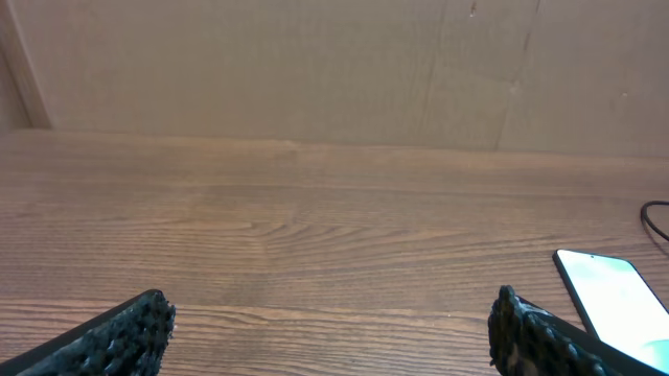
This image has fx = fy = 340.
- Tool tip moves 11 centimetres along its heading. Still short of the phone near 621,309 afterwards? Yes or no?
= Yes
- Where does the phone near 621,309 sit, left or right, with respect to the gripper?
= right
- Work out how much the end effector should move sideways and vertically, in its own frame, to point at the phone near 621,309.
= Right 26.0 centimetres, down 16.1 centimetres
